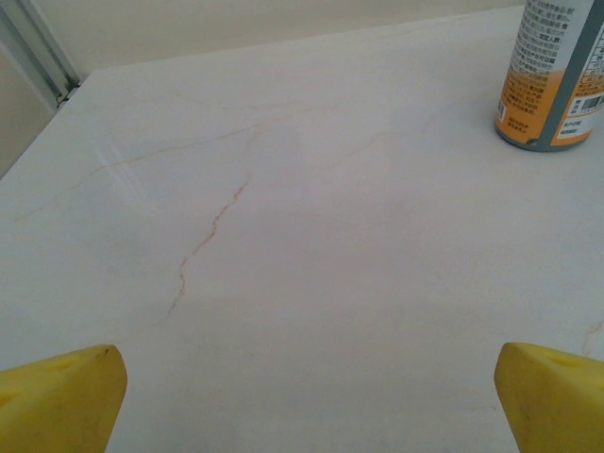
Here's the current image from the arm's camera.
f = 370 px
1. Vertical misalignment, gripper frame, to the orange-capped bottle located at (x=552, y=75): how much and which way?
up 60 mm
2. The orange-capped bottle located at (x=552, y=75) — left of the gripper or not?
no
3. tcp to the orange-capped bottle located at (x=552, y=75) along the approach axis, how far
130 mm
